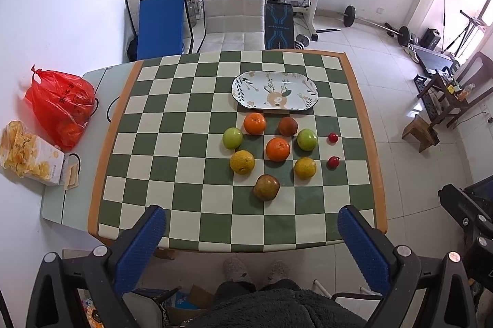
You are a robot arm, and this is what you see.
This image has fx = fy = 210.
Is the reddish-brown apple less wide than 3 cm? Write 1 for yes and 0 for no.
0
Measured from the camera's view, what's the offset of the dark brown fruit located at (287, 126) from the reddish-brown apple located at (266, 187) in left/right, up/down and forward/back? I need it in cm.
right: 6.4 / up: 14.8 / forward: 8.5
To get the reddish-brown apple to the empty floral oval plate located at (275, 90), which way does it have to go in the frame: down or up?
up
